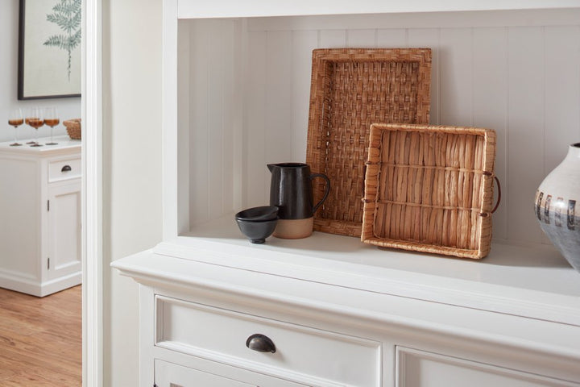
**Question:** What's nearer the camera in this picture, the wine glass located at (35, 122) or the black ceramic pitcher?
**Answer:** the black ceramic pitcher

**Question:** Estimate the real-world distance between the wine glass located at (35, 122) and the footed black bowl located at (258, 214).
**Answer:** 9.6 feet

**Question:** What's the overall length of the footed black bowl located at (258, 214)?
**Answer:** 0.4 feet

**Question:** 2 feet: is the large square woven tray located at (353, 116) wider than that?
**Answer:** nope

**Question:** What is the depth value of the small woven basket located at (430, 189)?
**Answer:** 7.2 feet

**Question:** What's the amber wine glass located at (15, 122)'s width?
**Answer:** 0.3 feet

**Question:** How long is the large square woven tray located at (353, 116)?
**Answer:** 1.6 feet

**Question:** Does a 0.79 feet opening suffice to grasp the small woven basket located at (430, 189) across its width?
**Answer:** nope

